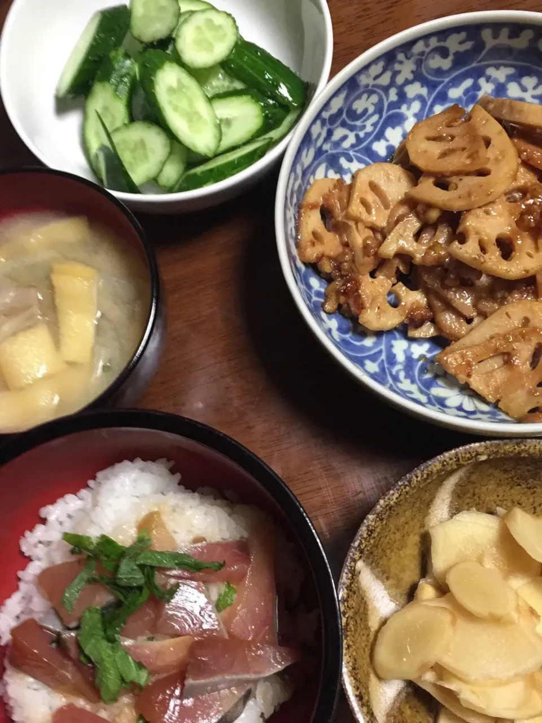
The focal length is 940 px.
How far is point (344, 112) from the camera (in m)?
0.429
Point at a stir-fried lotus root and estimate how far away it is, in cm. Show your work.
Pixel: (479, 179)
Endpoints: (432, 205), (508, 137)
Span in pixels = sqrt((508 - 432)**2 + (205 - 137)**2) = 102 px
Real span ~ 4.3 cm
Depth = focal length * real span / span in pixels = 940 * 4.3 / 102 = 39.6 cm
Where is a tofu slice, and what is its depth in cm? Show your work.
Pixel: (76, 309)
Endpoints: (74, 263), (79, 363)
Span in pixels = sqrt((79 - 74)**2 + (363 - 263)**2) = 100 px
Real span ~ 4.2 cm
Depth = focal length * real span / span in pixels = 940 * 4.2 / 100 = 39.5 cm
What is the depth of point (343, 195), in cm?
42.3
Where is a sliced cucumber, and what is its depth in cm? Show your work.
Pixel: (108, 101)
Endpoints: (90, 166), (125, 51)
Span in pixels = sqrt((125 - 90)**2 + (166 - 51)**2) = 120 px
Real span ~ 5.6 cm
Depth = focal length * real span / span in pixels = 940 * 5.6 / 120 = 43.9 cm
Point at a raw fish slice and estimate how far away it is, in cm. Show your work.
Pixel: (232, 663)
Endpoints: (187, 671), (298, 652)
Span in pixels = sqrt((298 - 187)**2 + (671 - 652)**2) = 113 px
Real span ~ 4.1 cm
Depth = focal length * real span / span in pixels = 940 * 4.1 / 113 = 34.1 cm
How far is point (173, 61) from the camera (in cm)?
42.8
